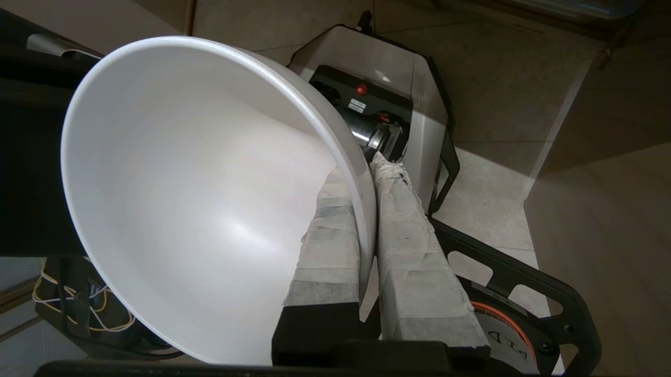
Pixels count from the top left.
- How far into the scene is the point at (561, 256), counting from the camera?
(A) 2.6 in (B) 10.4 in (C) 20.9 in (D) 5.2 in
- C
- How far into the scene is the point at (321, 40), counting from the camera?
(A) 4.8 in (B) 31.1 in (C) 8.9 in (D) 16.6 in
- B
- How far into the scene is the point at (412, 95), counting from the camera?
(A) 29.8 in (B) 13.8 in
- A
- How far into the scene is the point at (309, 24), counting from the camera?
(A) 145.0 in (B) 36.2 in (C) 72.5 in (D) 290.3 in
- B
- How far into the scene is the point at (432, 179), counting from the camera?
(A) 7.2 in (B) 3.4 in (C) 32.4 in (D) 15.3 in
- C
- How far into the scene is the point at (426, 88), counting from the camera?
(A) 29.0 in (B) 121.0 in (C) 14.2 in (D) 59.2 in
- A
